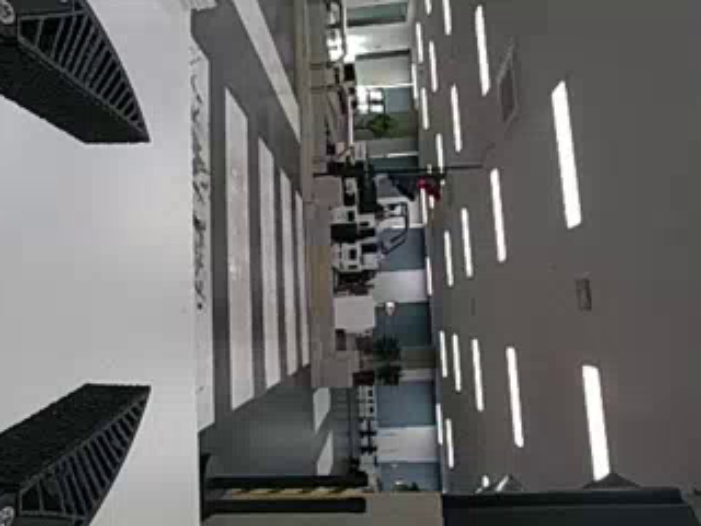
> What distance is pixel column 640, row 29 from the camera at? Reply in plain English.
Seen from the camera, pixel column 640, row 29 lies at a depth of 306.7cm.
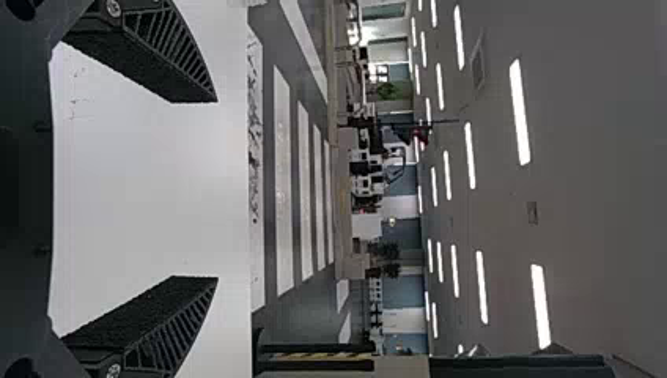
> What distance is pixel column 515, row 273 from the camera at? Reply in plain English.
Seen from the camera, pixel column 515, row 273 lies at a depth of 452.8cm.
